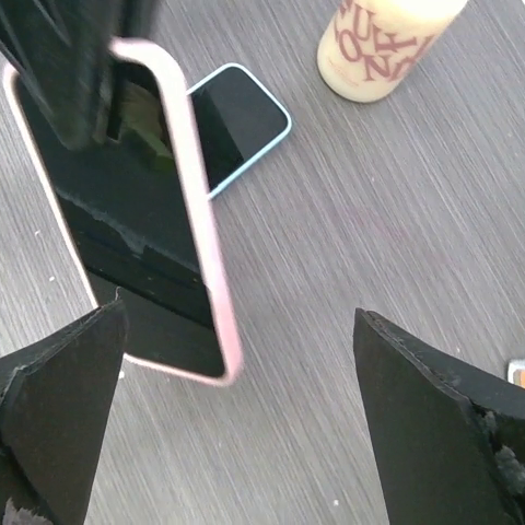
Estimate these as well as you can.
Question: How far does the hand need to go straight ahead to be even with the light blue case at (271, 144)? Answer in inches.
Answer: 9.0

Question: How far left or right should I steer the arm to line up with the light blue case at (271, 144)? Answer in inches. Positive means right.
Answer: 0.9

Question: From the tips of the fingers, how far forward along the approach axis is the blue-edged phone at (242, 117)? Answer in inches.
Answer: 9.7

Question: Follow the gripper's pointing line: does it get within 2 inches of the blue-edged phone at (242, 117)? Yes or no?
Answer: no

